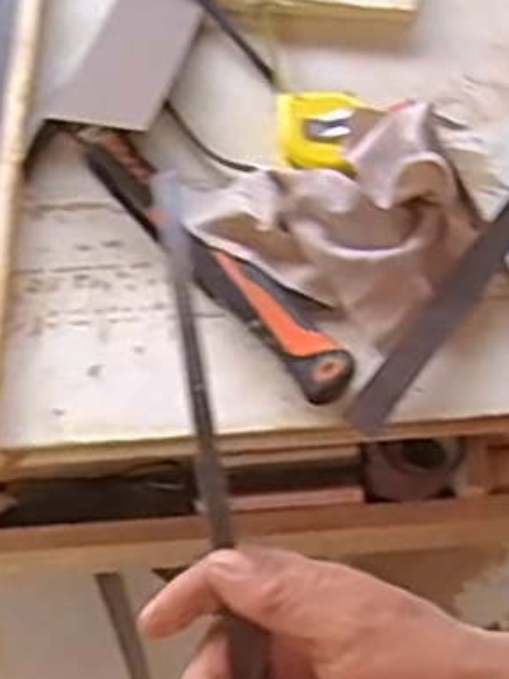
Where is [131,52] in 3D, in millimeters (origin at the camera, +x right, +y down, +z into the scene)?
(-86, -201, 712)

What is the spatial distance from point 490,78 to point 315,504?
0.340 metres

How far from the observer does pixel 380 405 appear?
586mm

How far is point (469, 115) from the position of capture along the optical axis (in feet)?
2.253

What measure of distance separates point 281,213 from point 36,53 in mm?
213

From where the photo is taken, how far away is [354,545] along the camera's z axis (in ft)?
2.653

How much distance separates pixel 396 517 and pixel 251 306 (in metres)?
0.268

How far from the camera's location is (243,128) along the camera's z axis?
2.231 ft

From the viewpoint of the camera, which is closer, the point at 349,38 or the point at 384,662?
the point at 384,662

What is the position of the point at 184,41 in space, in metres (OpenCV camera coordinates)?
(-0.049, -0.210, 0.714)

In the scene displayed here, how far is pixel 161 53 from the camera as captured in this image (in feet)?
2.327

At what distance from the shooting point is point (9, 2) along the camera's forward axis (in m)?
0.701

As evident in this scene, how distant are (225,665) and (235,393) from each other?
23.0 centimetres

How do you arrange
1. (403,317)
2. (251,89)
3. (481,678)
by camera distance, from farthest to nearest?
(251,89) → (403,317) → (481,678)

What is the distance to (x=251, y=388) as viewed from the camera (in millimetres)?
614

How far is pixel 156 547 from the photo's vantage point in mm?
799

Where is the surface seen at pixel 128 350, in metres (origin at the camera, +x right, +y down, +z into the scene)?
(-0.074, 0.006, 0.624)

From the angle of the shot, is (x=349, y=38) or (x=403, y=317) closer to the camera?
(x=403, y=317)

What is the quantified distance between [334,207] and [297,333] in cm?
8.1

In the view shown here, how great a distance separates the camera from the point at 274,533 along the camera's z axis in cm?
79.8

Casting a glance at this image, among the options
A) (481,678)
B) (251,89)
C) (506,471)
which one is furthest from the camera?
(506,471)

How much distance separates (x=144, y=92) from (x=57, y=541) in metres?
0.335

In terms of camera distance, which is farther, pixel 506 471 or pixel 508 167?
pixel 506 471
